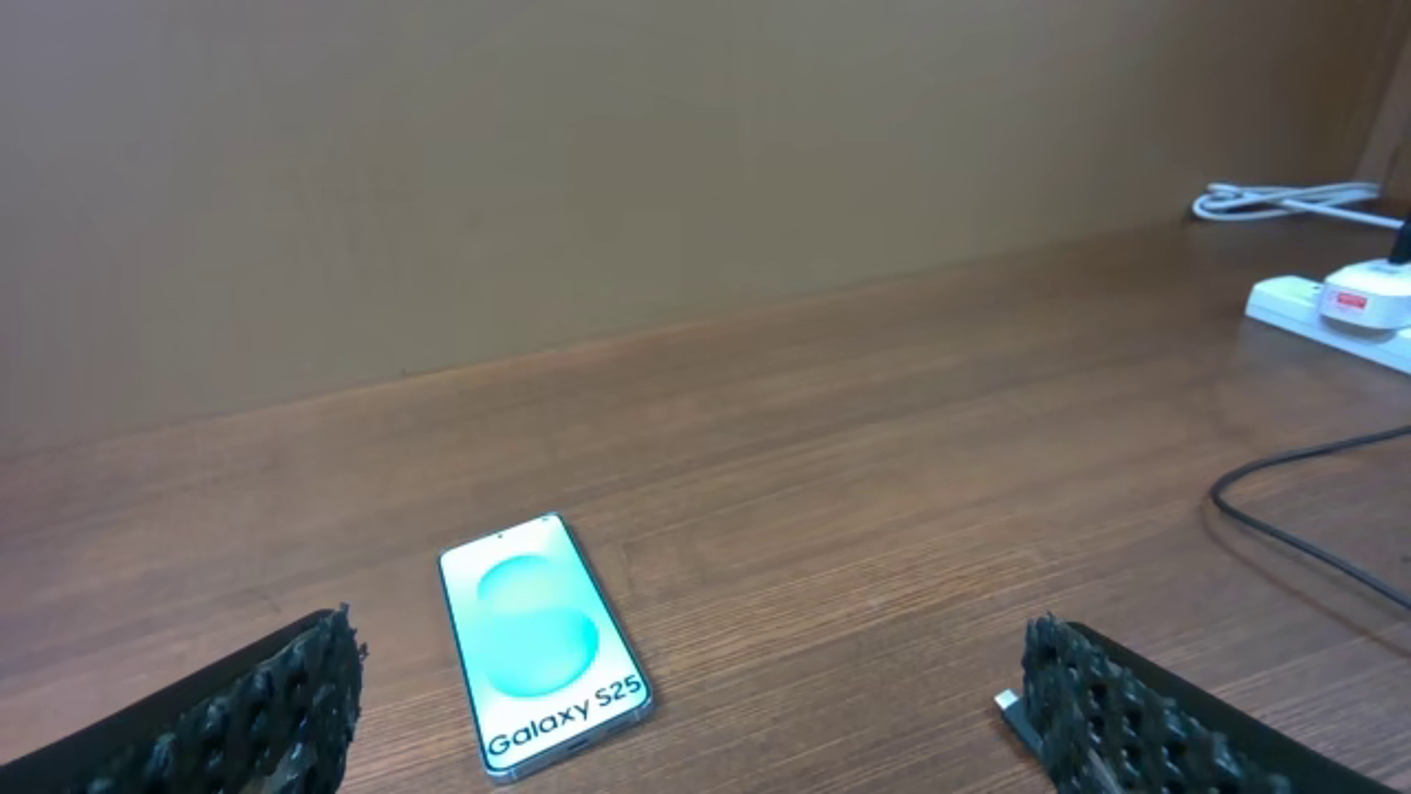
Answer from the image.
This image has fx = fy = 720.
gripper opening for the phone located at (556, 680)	6.8 cm
